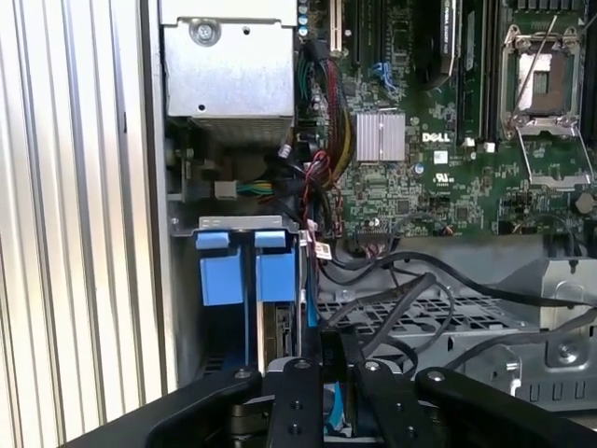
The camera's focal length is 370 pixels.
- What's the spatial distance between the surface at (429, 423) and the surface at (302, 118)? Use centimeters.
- 28.3 centimeters
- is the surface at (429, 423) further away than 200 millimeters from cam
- no
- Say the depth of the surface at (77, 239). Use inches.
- 13.1 inches
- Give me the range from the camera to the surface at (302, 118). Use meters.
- 0.325 meters
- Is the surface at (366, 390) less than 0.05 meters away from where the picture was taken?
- no
